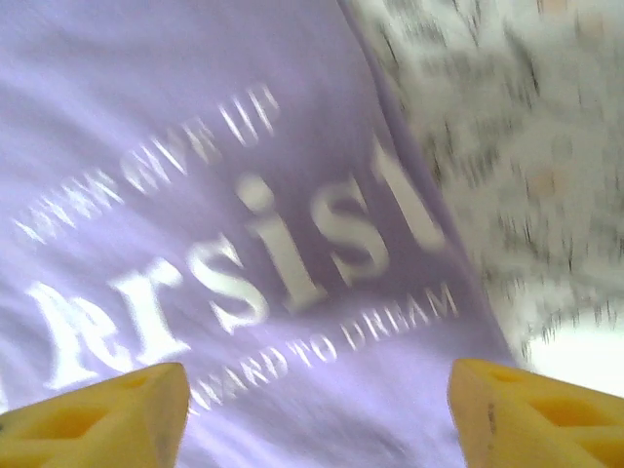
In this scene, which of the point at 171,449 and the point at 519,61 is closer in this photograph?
the point at 171,449

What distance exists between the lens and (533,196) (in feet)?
0.449

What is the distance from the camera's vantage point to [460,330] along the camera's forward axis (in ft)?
0.443

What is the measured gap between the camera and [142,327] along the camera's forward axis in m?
0.147

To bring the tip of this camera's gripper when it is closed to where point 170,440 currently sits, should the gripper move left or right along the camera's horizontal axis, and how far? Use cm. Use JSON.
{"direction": "left", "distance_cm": 3.3}

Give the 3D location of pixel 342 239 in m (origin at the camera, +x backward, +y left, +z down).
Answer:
(-0.135, -0.010, 0.002)

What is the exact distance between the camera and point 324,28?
12.7 cm

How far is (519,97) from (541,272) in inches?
2.52

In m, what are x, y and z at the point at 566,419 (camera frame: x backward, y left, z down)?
(-0.072, -0.048, 0.036)

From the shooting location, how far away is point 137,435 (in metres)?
0.070

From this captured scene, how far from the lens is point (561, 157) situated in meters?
0.134

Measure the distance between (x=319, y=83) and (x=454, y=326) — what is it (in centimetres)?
9.7

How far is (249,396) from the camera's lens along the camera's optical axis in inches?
5.74

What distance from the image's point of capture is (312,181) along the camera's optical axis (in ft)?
0.439

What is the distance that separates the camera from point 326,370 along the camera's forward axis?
14.1 cm

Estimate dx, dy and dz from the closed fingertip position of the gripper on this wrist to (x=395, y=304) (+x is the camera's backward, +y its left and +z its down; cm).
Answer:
(-4.2, -2.7, -1.0)

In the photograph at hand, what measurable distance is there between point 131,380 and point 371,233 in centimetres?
8.6

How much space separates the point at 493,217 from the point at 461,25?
0.239 feet

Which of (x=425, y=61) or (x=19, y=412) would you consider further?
(x=425, y=61)

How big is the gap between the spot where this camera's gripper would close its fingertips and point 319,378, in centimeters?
5.2

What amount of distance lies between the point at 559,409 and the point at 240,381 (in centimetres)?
10.8

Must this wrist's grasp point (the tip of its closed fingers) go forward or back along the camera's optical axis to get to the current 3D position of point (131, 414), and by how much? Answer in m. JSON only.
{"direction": "back", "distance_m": 0.025}

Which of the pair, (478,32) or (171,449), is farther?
(478,32)

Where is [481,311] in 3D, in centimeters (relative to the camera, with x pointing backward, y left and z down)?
(-13.7, -6.0, 2.8)

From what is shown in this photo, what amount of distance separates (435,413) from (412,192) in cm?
8.2
